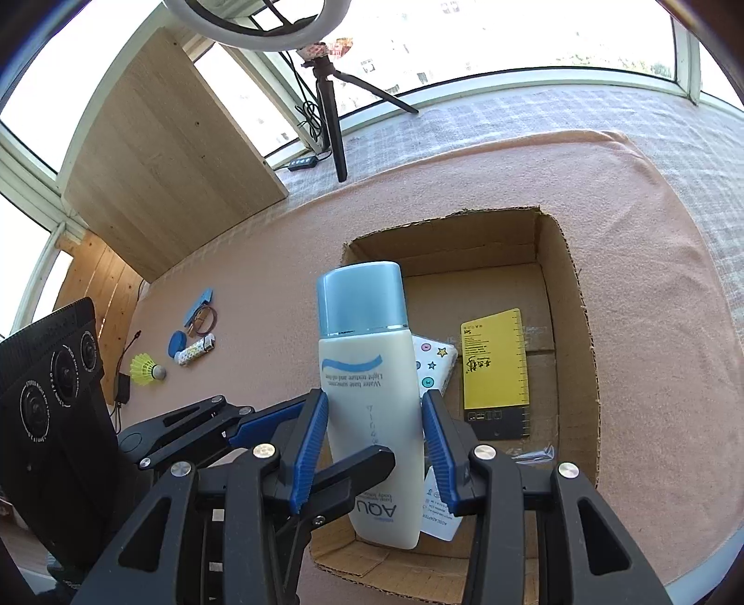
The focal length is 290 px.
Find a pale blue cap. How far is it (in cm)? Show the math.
Pixel: (362, 300)
Edge pixels: (318, 304), (403, 293)
Apparent size = √((403 − 318)² + (304 − 293)²) = 86 px
Physical size ≈ 3.8 cm
Depth = focal length × physical size ÷ apparent size = 290 × 3.8 ÷ 86 = 12.8 cm
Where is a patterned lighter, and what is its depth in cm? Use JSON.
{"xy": [198, 349], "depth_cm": 36.9}
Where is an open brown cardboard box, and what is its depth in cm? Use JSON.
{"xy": [572, 289], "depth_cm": 15.0}
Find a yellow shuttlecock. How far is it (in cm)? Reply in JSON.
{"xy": [146, 367], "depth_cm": 40.5}
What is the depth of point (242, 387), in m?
0.315
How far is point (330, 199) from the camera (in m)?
0.379
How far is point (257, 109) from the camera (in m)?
0.412
